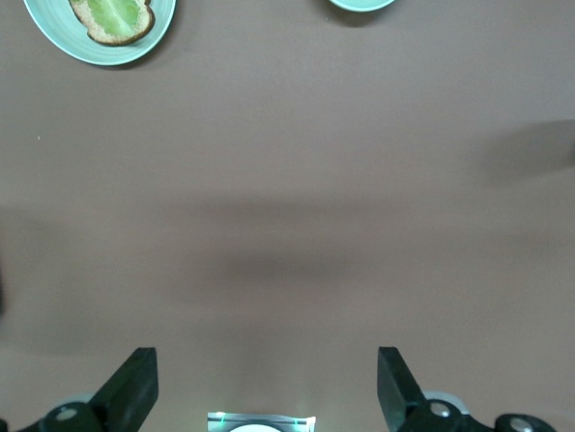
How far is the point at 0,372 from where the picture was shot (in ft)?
2.155

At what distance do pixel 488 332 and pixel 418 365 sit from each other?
13.0 cm

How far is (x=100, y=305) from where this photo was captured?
2.037ft

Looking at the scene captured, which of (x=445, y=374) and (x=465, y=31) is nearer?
(x=465, y=31)

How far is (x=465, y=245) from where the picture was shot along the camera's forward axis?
0.589 m

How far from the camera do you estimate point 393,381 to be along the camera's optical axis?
12.3 cm

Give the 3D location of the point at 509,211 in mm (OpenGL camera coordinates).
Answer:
(345, 8, -573)

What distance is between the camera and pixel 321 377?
65.5 centimetres

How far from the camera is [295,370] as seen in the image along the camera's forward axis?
65.2cm

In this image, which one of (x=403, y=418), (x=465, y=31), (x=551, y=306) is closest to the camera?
(x=403, y=418)

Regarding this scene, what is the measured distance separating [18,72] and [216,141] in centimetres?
29.0

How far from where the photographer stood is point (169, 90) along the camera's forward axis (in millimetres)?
529

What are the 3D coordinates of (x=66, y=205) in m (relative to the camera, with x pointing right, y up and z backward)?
(-0.340, 0.016, -0.575)

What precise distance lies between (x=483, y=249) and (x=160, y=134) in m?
0.528

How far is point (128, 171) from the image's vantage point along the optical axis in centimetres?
56.1

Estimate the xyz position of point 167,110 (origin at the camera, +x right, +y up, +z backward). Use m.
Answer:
(-0.172, 0.151, -0.537)

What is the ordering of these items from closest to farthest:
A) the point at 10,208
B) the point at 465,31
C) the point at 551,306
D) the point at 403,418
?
1. the point at 403,418
2. the point at 465,31
3. the point at 10,208
4. the point at 551,306

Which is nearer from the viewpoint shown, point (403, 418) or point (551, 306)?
point (403, 418)

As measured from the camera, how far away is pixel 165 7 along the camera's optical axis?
0.491 m

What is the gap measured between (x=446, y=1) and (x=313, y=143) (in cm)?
26.0

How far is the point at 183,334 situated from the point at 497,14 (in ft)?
2.219

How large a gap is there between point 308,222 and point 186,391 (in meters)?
0.379
